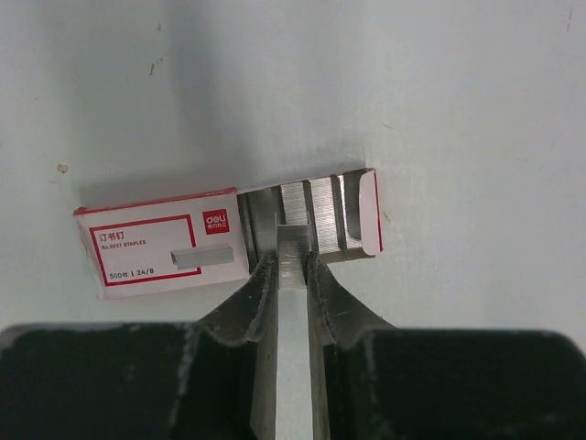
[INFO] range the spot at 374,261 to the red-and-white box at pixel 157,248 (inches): 3.9
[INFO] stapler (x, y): not in the image
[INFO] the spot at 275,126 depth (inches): 6.0
